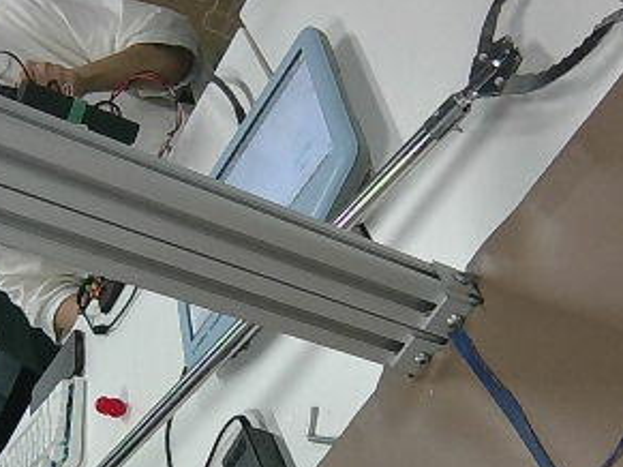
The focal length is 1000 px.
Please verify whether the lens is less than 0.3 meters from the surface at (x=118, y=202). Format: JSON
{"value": false}
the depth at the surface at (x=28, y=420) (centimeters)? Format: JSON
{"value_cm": 133.0}
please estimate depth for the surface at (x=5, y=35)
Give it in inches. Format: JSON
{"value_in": 62.2}
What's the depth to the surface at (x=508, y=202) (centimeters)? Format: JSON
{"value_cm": 71.3}
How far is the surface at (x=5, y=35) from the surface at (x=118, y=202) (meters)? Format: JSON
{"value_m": 1.211}
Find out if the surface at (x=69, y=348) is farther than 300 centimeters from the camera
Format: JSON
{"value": false}
